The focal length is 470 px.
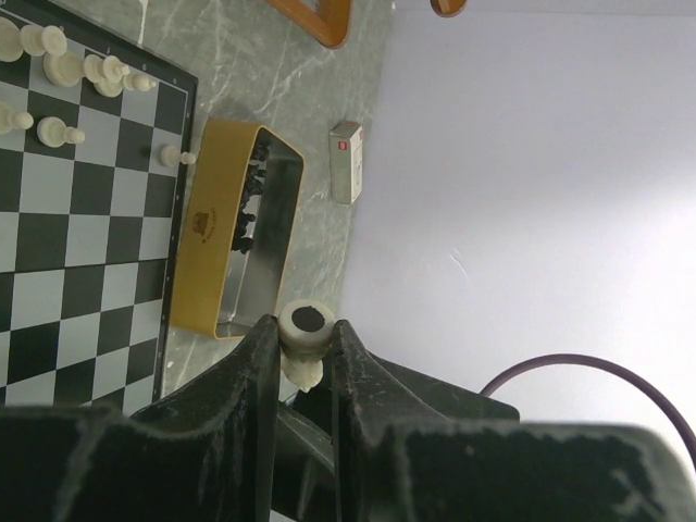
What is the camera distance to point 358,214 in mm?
948

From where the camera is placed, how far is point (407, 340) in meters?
0.933

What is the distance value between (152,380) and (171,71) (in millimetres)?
239

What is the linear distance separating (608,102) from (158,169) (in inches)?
30.65

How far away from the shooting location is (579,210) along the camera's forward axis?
2.732ft

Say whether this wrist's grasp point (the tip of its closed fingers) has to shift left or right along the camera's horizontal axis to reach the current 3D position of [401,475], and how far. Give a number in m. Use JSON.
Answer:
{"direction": "right", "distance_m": 0.016}

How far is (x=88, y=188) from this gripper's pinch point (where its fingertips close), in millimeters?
204

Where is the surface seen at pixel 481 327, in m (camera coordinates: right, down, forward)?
(0.248, 0.125, 0.889)

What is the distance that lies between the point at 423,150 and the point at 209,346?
0.597m

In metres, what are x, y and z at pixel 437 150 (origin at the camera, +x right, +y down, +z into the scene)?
(0.169, -0.209, 0.900)

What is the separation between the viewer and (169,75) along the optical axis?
32.6cm

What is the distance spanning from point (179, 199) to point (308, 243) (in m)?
0.334

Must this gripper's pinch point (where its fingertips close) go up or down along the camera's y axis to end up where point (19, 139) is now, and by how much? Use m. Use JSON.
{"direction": "up", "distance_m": 0.080}

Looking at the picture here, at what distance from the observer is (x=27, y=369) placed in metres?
0.259

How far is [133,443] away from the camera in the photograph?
33mm

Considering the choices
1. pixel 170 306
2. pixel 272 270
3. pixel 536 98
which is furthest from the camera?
pixel 536 98

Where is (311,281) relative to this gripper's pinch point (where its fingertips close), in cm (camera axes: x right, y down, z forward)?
(-4.5, 1.3, 58.6)

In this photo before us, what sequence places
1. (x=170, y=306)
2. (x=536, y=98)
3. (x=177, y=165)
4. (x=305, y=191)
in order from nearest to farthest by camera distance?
(x=177, y=165) < (x=170, y=306) < (x=305, y=191) < (x=536, y=98)

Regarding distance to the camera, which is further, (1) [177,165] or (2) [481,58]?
(2) [481,58]

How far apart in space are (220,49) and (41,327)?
0.272 metres

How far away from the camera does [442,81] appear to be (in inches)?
35.14

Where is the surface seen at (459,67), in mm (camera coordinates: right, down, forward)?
(207, -360, 883)

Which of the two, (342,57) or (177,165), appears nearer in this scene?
(177,165)

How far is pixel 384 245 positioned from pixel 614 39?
527 millimetres

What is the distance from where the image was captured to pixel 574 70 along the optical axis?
2.712ft

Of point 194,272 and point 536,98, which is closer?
point 194,272

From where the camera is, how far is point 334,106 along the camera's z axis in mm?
688
